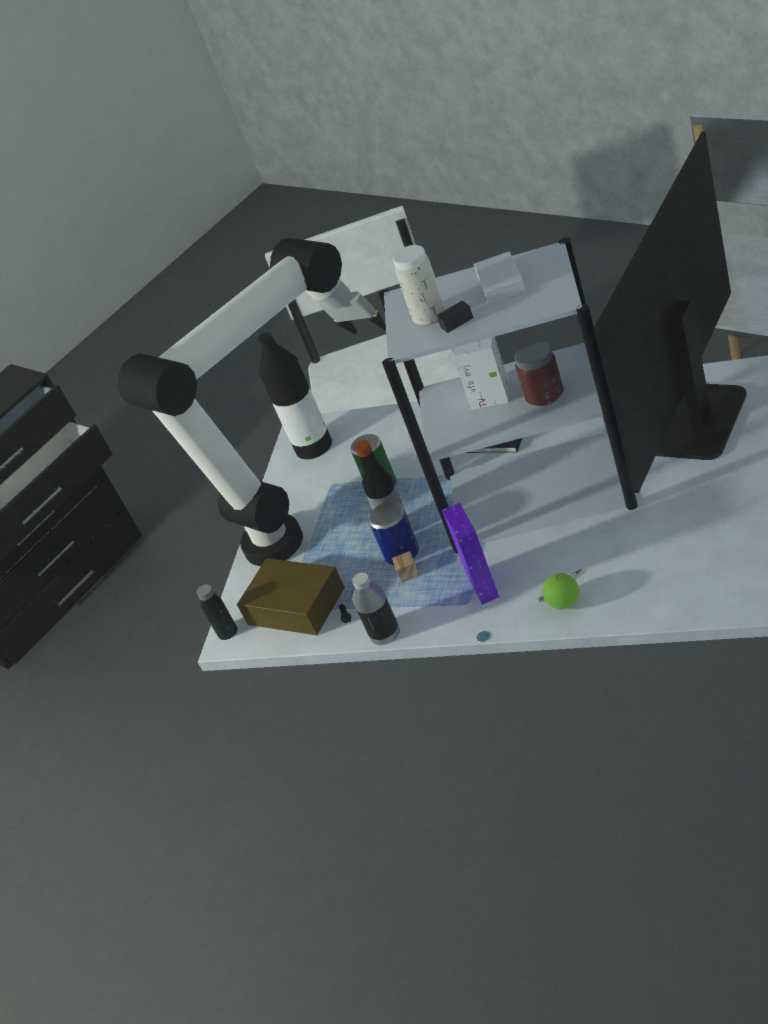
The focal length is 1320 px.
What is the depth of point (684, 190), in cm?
247.0
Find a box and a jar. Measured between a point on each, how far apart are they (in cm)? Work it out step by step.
Box: pixel (499, 277), depth ≈ 233.5 cm
Jar: pixel (538, 374), depth ≈ 239.8 cm
Difference across the image ≈ 18.1 cm
Depth difference = 239.8 - 233.5 = 6.3 cm
Distance = √(difference across the image² + depth difference²) = √(18.1² + 6.3²) = 19.2 cm
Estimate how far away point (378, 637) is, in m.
2.46
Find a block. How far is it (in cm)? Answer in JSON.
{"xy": [405, 567], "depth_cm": 255.3}
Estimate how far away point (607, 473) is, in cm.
261.2
